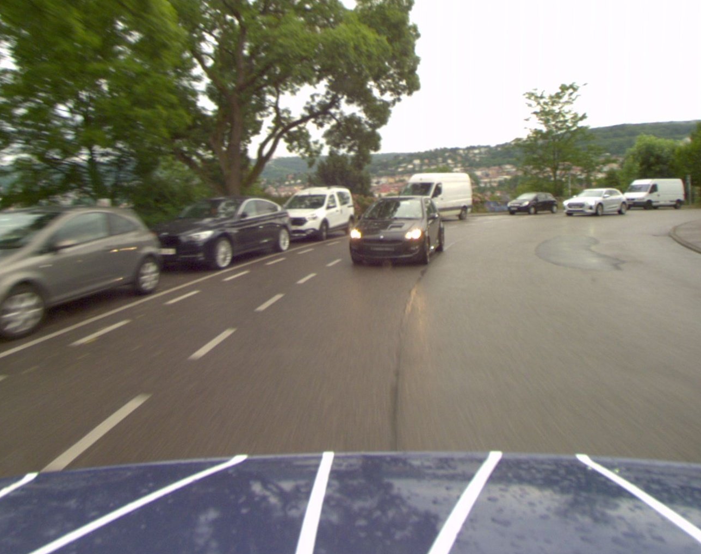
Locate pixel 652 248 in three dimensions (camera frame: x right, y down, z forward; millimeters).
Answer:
(7822, -801, 13333)

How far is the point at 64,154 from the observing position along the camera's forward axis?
13727 millimetres

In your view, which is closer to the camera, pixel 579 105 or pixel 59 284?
pixel 59 284

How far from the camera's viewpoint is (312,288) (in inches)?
347

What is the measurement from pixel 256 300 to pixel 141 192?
10.4 metres

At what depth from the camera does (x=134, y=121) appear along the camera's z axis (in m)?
11.6

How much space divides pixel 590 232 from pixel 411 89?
12486 mm

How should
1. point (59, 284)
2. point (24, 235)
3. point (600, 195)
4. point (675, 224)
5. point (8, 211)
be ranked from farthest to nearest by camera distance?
point (600, 195), point (675, 224), point (8, 211), point (24, 235), point (59, 284)

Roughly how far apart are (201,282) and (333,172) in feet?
95.4

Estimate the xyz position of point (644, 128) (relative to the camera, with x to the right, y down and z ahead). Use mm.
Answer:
(29965, -15375, 50441)

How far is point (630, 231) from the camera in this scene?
18.1 m

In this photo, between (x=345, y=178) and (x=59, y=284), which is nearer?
(x=59, y=284)

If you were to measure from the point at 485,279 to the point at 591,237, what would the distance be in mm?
9032

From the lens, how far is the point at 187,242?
391 inches

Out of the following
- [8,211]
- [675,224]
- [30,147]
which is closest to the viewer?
[30,147]

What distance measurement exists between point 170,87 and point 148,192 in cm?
510

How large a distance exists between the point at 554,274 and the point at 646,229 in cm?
1175

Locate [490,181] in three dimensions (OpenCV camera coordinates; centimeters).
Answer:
(1249, -871, 4461)

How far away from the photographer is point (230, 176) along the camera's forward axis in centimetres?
2018

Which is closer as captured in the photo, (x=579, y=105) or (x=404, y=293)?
(x=404, y=293)

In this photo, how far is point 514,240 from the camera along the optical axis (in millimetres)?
14967

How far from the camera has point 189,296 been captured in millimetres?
8375

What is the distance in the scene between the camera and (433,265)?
416 inches
